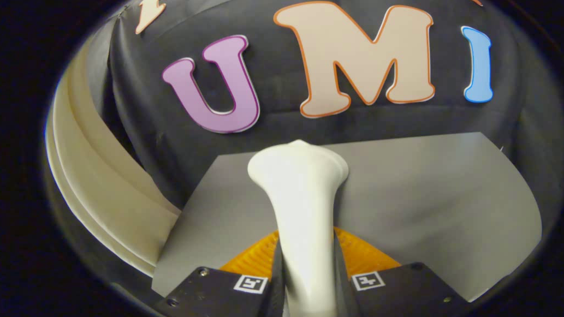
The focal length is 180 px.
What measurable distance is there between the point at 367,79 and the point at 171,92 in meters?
0.55

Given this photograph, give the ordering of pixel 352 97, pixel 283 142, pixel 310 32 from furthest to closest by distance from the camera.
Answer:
pixel 283 142, pixel 352 97, pixel 310 32

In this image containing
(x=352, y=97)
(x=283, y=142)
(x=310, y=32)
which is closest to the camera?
(x=310, y=32)

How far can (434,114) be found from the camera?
1.057 feet

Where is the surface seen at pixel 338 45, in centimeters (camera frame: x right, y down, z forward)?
(10.5, -27.2, 27.7)

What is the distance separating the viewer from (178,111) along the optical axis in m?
0.48

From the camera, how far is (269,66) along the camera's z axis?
1.128 feet

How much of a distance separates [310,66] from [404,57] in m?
0.22

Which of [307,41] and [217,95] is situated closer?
[307,41]

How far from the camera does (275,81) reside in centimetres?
36.8

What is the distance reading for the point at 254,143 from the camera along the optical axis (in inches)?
20.64

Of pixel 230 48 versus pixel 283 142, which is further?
pixel 283 142

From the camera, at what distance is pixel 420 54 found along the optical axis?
0.23 meters

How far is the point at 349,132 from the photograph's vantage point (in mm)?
437

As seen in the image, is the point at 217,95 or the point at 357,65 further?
the point at 217,95

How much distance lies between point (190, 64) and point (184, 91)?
9.6 centimetres

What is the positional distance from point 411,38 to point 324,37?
7.94 inches

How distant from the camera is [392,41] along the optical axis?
9.17 inches

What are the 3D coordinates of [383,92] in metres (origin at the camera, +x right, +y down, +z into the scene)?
(0.229, -0.180, 0.334)

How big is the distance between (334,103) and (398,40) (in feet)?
0.79

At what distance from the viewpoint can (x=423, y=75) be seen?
10.29 inches

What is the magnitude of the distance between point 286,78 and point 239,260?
38.9 cm

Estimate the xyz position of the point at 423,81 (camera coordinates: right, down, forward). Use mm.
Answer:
(323, -215, 273)
